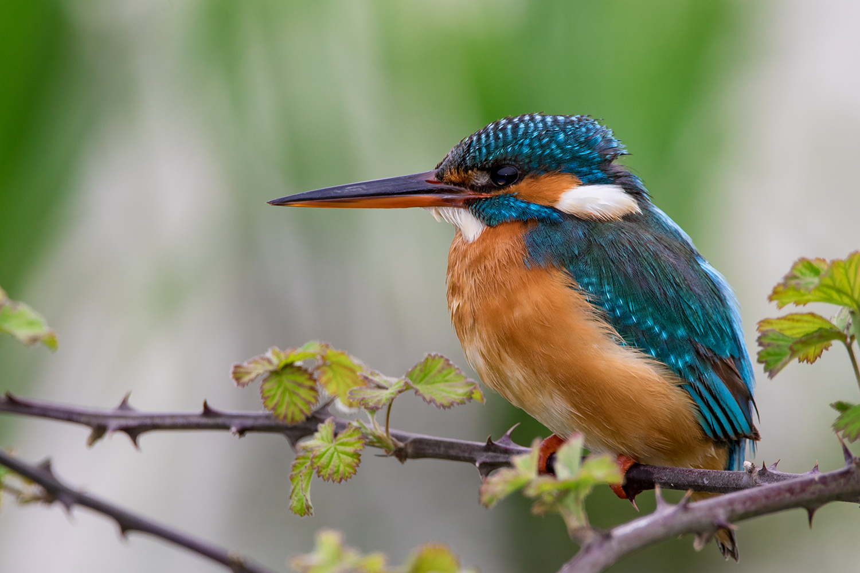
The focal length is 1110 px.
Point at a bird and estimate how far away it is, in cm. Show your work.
Pixel: (582, 295)
Edge pixels: (448, 154), (741, 464)
Apparent size = √((741 − 448)² + (464 − 154)²) = 427 px
True size ≈ 9.7 cm
Depth = focal length × true size / apparent size = 1110 × 9.7 / 427 = 25.2 cm
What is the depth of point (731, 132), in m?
0.333
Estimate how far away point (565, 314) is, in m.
0.243
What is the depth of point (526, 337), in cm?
24.3
